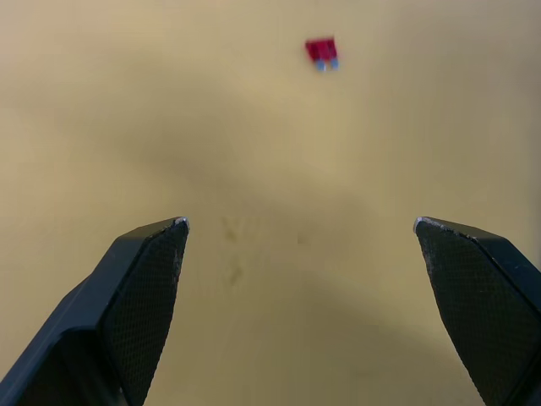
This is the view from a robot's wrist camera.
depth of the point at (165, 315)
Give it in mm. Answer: 81 mm
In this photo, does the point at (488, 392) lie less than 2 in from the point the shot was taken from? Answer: no
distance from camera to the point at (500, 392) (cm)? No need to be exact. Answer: 7 cm
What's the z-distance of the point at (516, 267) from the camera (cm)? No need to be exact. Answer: 7 cm
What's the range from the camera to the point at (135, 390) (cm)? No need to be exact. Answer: 7 cm
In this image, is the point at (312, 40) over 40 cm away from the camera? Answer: no
